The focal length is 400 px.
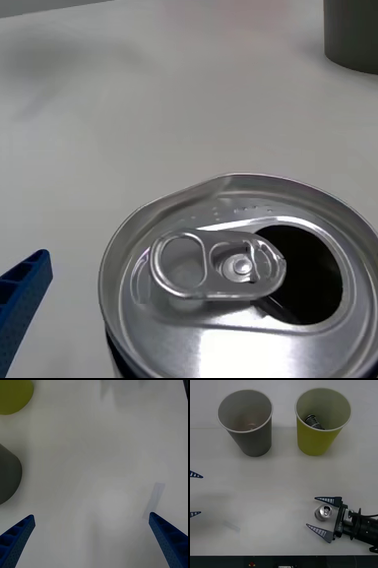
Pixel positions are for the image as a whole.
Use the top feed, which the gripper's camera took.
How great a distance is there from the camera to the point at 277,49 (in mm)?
487

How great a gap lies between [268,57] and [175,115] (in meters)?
0.178

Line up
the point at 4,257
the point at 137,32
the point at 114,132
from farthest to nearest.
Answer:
the point at 137,32
the point at 114,132
the point at 4,257

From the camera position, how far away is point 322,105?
0.348m

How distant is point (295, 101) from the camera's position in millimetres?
361

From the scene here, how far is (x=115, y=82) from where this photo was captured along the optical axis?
432 millimetres

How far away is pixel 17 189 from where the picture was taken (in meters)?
0.270

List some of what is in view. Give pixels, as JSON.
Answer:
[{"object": "can", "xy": [246, 295]}]

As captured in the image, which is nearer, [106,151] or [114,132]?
[106,151]

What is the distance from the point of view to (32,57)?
52.3 centimetres

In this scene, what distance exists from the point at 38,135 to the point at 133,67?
18.0 centimetres

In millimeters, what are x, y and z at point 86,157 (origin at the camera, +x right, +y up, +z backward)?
(-77, 25, -305)

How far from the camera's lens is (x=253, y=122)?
334mm

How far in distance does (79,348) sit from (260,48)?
0.425 m

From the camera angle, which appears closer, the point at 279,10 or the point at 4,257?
the point at 4,257

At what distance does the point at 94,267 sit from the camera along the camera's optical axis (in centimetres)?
21.2

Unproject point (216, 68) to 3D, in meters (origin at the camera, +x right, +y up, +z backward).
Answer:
(0.032, 0.138, -0.446)

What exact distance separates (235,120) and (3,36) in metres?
0.475
